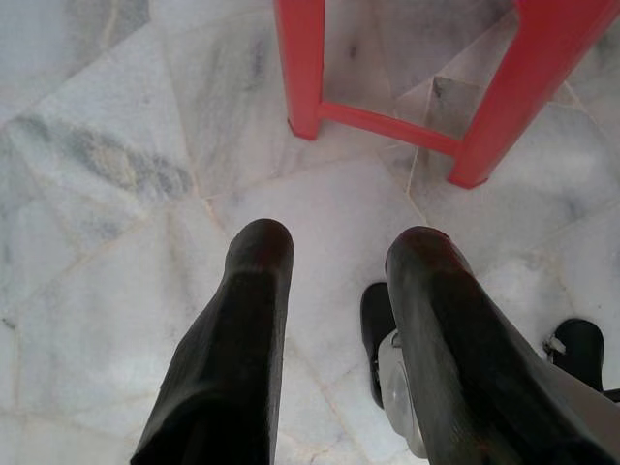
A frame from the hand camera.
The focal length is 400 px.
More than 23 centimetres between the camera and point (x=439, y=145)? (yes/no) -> Yes.
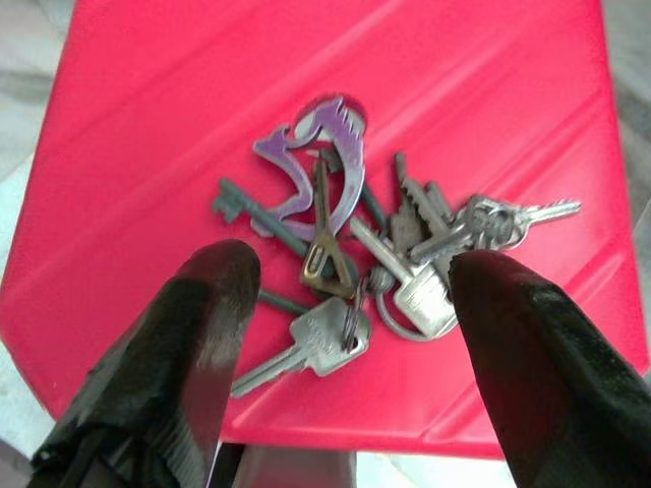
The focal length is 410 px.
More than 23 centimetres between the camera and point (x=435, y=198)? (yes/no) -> No.
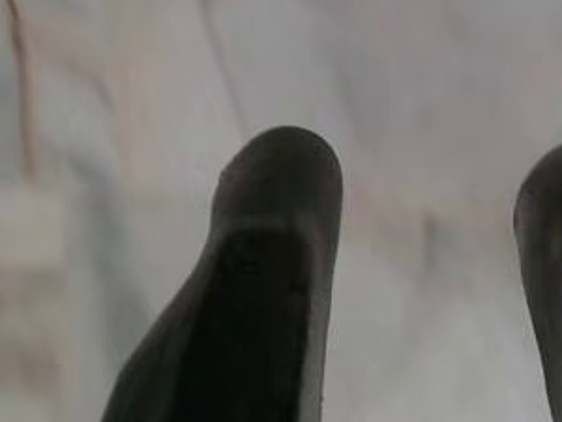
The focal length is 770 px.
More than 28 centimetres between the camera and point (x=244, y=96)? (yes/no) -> Yes.
